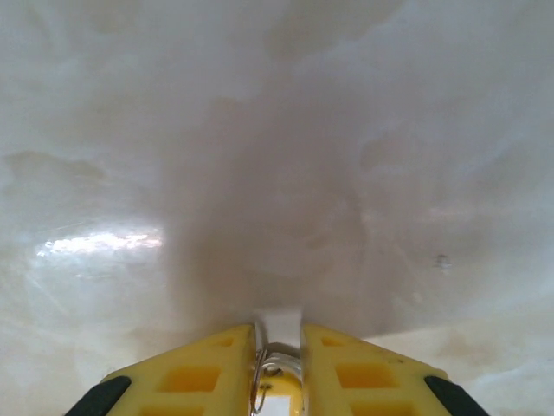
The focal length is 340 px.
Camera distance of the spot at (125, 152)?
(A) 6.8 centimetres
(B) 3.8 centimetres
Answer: (A)
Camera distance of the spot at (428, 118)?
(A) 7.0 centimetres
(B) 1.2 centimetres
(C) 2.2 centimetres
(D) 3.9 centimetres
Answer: (A)
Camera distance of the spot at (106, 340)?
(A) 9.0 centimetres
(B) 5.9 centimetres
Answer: (A)
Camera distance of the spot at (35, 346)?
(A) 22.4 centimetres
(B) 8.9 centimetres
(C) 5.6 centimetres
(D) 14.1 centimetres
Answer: (B)
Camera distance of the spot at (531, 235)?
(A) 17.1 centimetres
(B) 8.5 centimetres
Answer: (B)
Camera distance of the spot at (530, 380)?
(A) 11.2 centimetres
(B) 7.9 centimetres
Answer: (A)
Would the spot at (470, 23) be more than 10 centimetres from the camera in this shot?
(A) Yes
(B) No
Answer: (B)
